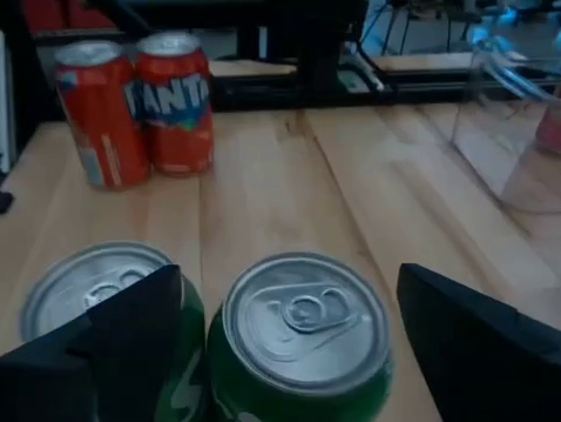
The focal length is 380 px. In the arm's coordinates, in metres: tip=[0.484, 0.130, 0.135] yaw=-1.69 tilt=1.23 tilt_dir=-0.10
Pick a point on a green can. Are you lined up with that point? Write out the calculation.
Green can: at (102, 269)
Going straight down, the gripper lands at: (280, 321)
Error right in the picture ≈ -0.064 m
Error up in the picture ≈ 0.023 m
Picture right, in the arm's axes = (cos(yaw), sin(yaw)) = (cos(-1.69), sin(-1.69)) = (-0.119, -0.993)
Picture up, in the arm's axes = (-sin(yaw), cos(yaw)) = (0.993, -0.119)
Move = error right * picture right + error up * picture up = -0.064 * (-0.119, -0.993) + 0.023 * (0.993, -0.119) = (0.030, 0.061) m
Target = tip + move = (0.484, 0.130) + (0.030, 0.061) = (0.514, 0.191) m
Length of the move = sqrt(0.030^2 + 0.061^2) = 0.068 m
Lined up (within 0.02 m)? 0.068 >= 0.02, so no
